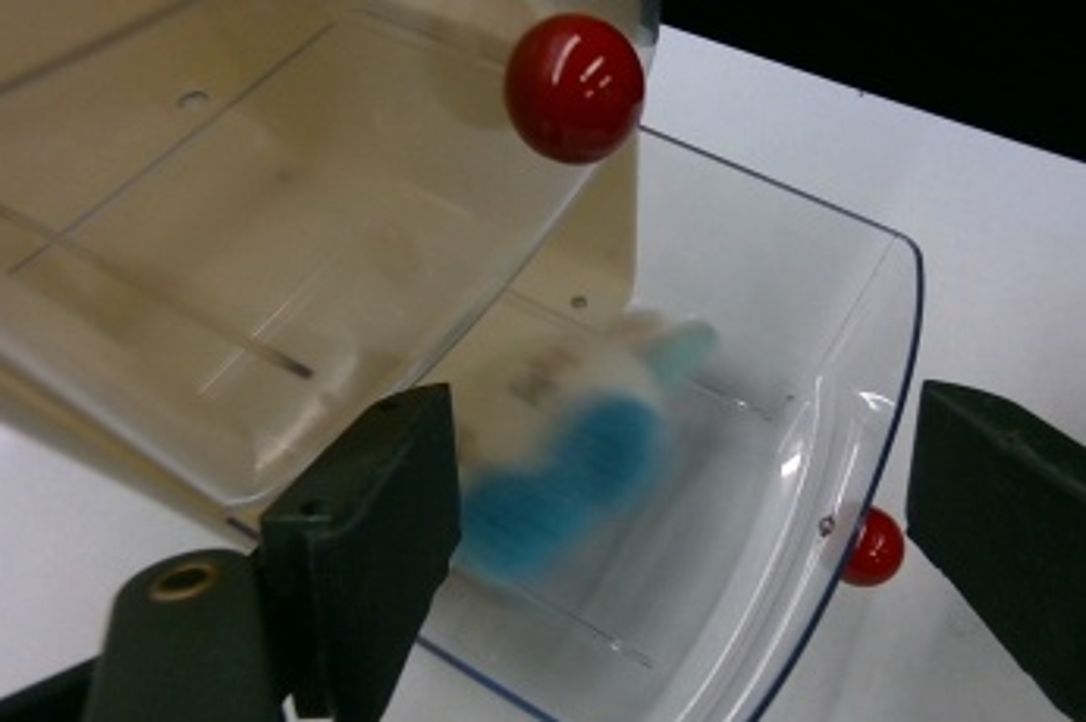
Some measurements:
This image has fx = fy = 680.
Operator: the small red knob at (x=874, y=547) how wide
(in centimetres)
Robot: 1.1 centimetres
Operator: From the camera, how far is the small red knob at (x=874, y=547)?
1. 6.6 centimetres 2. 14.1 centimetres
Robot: 2
